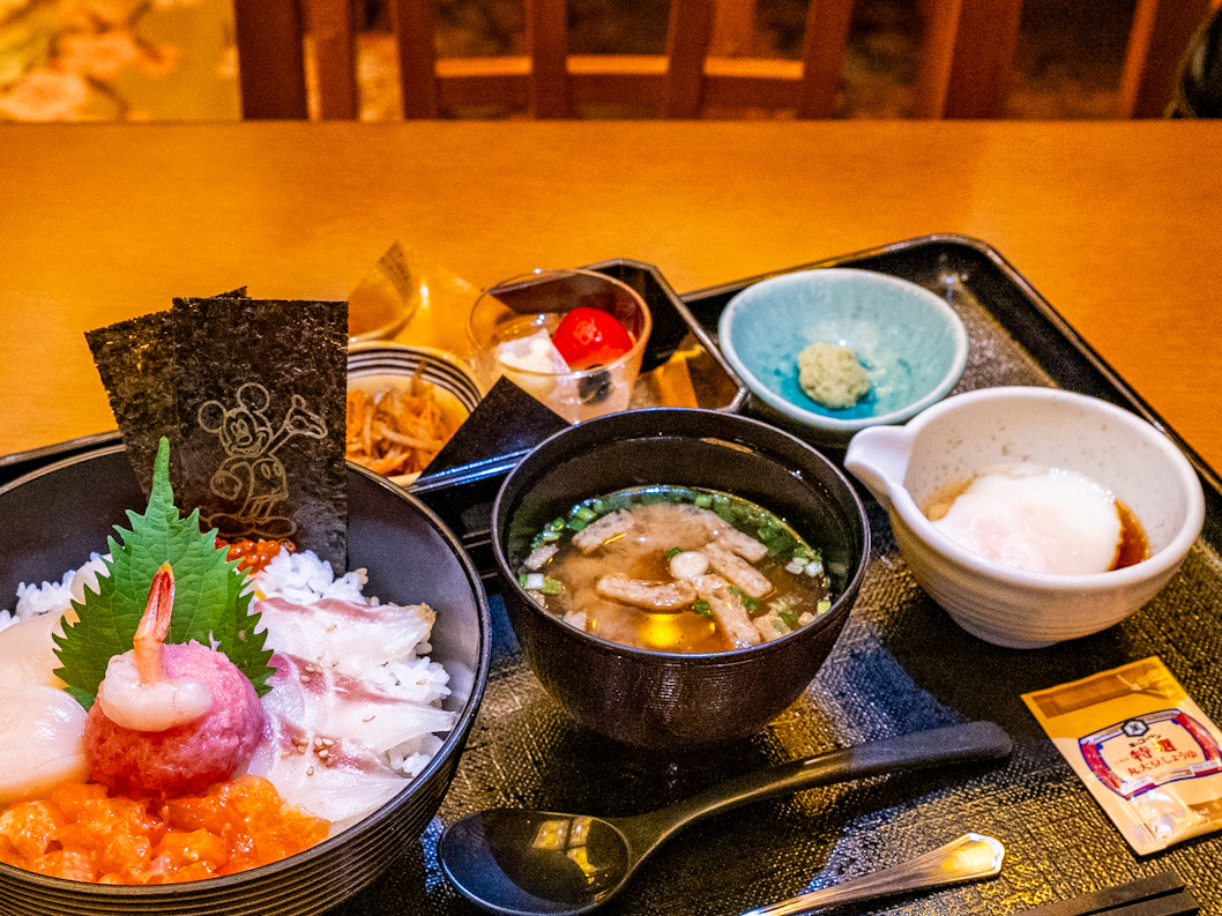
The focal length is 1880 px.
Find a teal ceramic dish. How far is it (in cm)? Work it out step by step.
Location: (856, 321)
Opposite edges: (721, 333), (965, 355)
Apparent size = sqrt((965 - 721)**2 + (355 - 333)**2) = 245 px
Physical size ~ 9.4 cm
Distance = focal length * physical size / apparent size = 1880 * 9.4 / 245 = 72.1 cm
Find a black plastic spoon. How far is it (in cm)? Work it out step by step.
Location: (617, 847)
Opposite edges: (451, 880), (999, 730)
Apparent size = sqrt((999 - 451)**2 + (880 - 730)**2) = 568 px
Physical size ~ 16.2 cm
Distance = focal length * physical size / apparent size = 1880 * 16.2 / 568 = 53.6 cm
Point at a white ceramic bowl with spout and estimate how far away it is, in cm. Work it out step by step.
Location: (1043, 446)
Opposite edges: (847, 466), (1196, 535)
Apparent size = sqrt((1196 - 847)**2 + (535 - 466)**2) = 356 px
Physical size ~ 11.5 cm
Distance = focal length * physical size / apparent size = 1880 * 11.5 / 356 = 60.7 cm
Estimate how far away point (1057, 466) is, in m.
0.634
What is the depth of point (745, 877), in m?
0.541
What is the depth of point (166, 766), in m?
0.488
